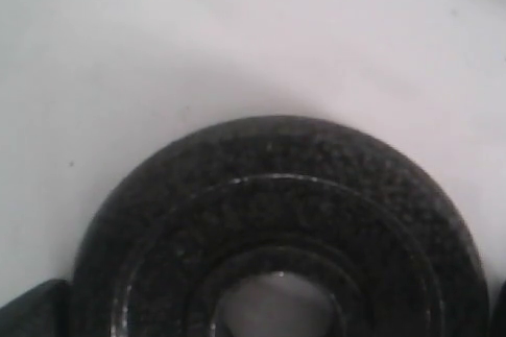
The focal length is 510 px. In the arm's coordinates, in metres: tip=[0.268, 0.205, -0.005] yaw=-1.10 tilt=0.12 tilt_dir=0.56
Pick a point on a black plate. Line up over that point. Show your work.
Black plate: pixel (283, 223)
Going straight down, the gripper lands at: (288, 317)
Gap right in the image ≈ -0.002 m
Gap up in the image ≈ 0.028 m
Image right, in the arm's axes = (cos(yaw), sin(yaw)) = (cos(-1.10), sin(-1.10)) = (0.454, -0.891)
Image up, in the arm's axes = (-sin(yaw), cos(yaw)) = (0.891, 0.454)
Move = gap right · image right + gap up · image up = -0.002 · (0.454, -0.891) + 0.028 · (0.891, 0.454) = (0.024, 0.014) m
New position = tip + move = (0.268, 0.205) + (0.024, 0.014) = (0.292, 0.219) m
Distance to move = √(0.024² + 0.014²) = 0.028 m
Already lined up (within 0.02 m)? 0.028 ≥ 0.02, so no
